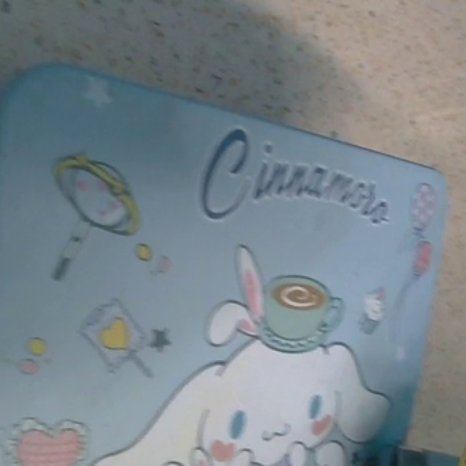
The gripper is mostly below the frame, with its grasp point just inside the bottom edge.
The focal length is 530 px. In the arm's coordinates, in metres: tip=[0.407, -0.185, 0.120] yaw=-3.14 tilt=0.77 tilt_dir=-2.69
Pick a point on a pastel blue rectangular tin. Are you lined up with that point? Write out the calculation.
Pastel blue rectangular tin: at (159, 259)
Spot straight below the gripper: (100, 409)
Offset right in the picture ~ 0.018 m
Offset up in the picture ~ 0.031 m
Picture right, in the arm's axes = (cos(yaw), sin(yaw)) = (cos(-3.14), sin(-3.14)) = (-1.000, -0.002)
Picture up, in the arm's axes = (-sin(yaw), cos(yaw)) = (0.002, -1.000)
Move = offset right * picture right + offset up * picture up = 0.018 * (-1.000, -0.002) + 0.031 * (0.002, -1.000) = (-0.018, -0.031) m
Goal = tip + move = (0.407, -0.185) + (-0.018, -0.031) = (0.389, -0.216) m
Length of the move = sqrt((-0.018)**2 + (-0.031)**2) = 0.036 m
Lined up (within 0.02 m)? 0.036 >= 0.02, so no
